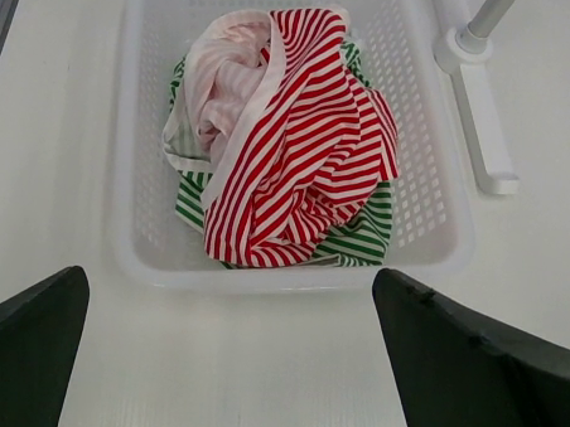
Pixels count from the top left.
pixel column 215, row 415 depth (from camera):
393 mm
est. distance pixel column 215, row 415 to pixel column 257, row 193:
189 mm
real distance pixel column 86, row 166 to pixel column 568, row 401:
467 mm
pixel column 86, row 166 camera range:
466 mm
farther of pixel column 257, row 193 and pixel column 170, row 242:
pixel column 170, row 242
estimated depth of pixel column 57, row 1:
547 mm
